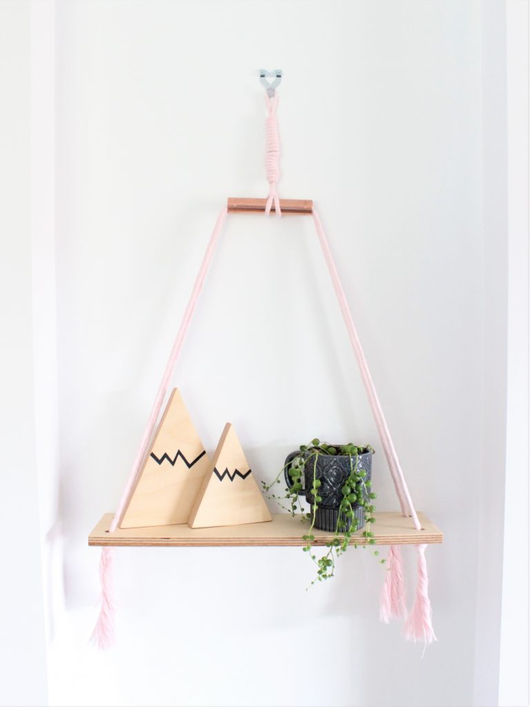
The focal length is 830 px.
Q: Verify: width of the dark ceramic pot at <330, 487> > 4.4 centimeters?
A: yep
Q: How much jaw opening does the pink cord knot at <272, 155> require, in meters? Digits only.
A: 0.017
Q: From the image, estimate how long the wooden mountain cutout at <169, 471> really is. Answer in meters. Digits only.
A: 0.158
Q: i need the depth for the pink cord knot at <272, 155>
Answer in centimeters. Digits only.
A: 99.8
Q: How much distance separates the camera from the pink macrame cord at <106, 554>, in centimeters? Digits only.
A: 96.5
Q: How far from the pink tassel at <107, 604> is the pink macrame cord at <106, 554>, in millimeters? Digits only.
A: 61
